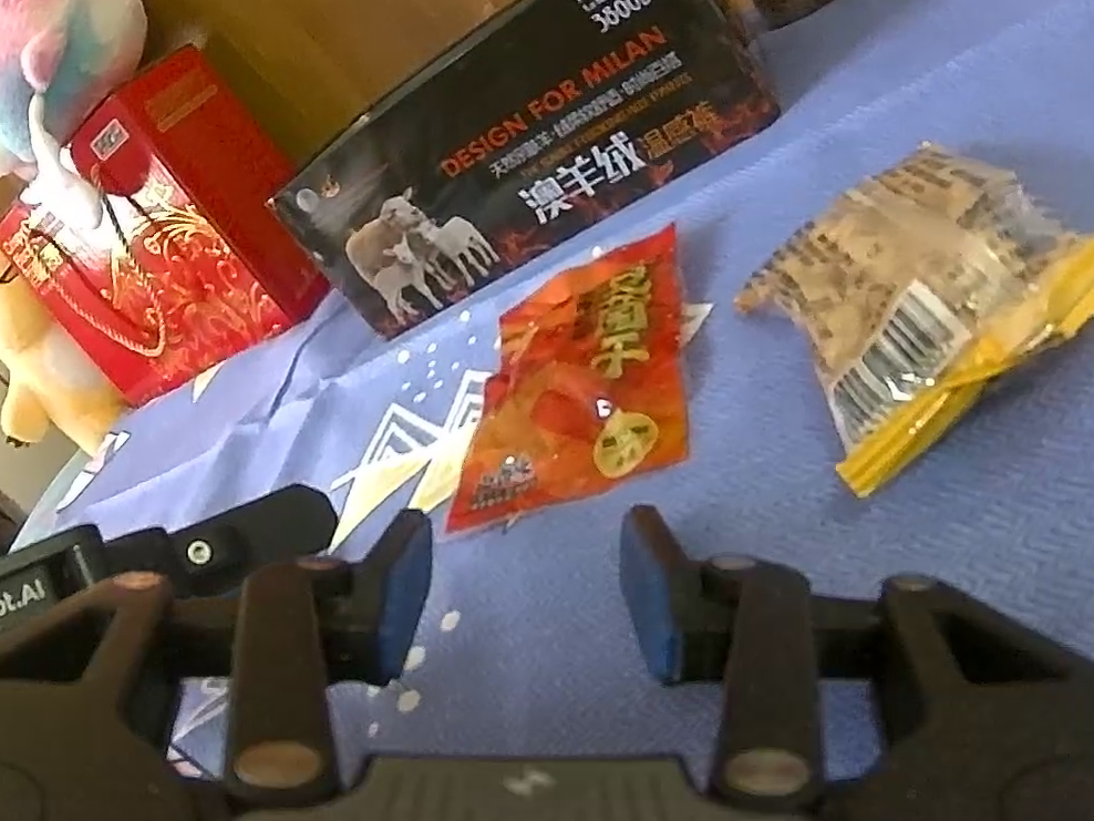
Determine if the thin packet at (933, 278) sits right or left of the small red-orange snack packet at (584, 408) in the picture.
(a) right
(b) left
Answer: a
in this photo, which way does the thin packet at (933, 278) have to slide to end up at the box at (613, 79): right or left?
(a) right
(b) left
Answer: b
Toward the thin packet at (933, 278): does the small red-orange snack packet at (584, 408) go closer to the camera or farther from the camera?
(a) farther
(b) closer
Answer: b
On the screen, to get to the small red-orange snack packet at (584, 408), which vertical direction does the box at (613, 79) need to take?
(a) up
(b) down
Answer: b
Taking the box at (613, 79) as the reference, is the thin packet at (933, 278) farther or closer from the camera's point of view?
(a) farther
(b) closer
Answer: b
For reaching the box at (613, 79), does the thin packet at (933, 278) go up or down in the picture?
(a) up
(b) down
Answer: a
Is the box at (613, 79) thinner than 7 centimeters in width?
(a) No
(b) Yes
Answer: a
